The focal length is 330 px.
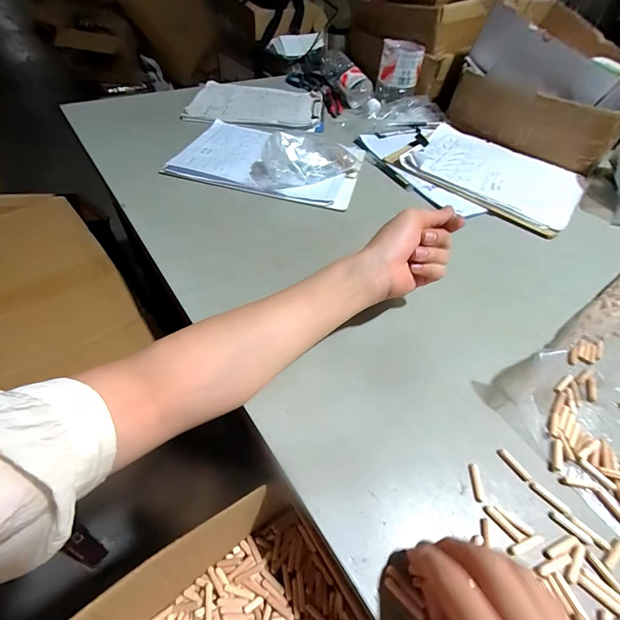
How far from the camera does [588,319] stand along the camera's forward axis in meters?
0.40

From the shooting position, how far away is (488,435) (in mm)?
306

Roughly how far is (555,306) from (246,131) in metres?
0.64

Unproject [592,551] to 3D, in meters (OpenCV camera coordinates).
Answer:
(0.218, 0.187, 0.251)

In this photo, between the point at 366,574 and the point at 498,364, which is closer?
the point at 366,574

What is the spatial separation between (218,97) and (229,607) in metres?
0.91

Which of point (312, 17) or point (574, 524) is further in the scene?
point (312, 17)

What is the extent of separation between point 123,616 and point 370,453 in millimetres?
250

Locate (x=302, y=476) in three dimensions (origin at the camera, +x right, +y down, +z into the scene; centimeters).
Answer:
(-0.6, 13.9, 27.2)

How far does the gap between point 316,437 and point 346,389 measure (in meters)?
0.06

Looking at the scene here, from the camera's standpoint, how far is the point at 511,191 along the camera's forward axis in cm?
57.5

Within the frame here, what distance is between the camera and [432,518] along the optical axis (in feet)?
0.85

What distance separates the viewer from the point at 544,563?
244 mm

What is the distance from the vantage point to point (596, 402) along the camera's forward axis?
33.5 cm

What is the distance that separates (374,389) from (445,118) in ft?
2.26

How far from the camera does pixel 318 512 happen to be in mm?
256

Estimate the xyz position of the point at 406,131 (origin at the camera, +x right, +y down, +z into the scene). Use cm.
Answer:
(20.6, -37.9, 69.3)

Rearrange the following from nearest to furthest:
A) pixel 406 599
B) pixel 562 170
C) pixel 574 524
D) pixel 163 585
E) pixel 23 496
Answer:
pixel 23 496 < pixel 406 599 < pixel 574 524 < pixel 163 585 < pixel 562 170

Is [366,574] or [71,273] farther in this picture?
[71,273]

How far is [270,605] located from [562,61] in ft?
2.90

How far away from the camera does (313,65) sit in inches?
39.17

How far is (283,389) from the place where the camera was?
0.32m

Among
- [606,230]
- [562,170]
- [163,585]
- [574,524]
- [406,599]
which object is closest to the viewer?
[406,599]
